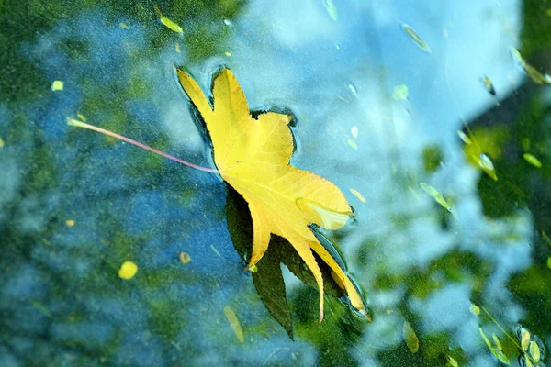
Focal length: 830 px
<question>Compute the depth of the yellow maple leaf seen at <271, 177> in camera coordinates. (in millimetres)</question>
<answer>340</answer>
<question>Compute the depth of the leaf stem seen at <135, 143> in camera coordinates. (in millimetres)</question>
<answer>337</answer>
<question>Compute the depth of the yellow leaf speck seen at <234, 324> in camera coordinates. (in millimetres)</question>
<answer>323</answer>
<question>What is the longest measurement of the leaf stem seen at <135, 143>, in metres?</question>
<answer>0.061</answer>
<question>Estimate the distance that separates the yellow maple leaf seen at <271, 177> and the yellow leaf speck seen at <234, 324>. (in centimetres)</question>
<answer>6.1</answer>
